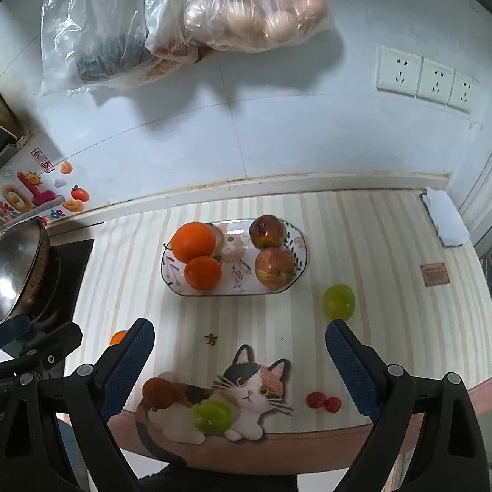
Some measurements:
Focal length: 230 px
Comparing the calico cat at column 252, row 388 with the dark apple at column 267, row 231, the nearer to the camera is the calico cat.
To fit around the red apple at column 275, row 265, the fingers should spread 2.5 inches.
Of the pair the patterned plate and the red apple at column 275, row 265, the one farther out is the patterned plate.
